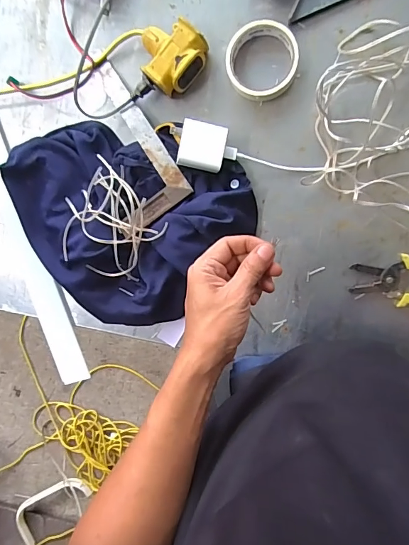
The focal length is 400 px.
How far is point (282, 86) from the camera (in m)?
0.499
